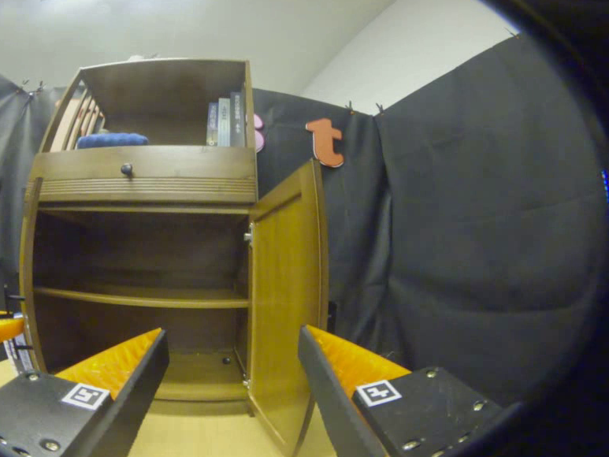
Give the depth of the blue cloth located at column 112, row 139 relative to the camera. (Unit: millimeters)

Roughly 428 mm.

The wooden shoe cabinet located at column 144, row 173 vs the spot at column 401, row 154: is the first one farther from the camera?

no

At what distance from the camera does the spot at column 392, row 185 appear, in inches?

Maybe 46.5 in.

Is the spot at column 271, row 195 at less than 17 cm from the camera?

no

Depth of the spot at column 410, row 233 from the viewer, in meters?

Approximately 1.062 m.

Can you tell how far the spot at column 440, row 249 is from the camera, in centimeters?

About 92.3 cm from the camera.

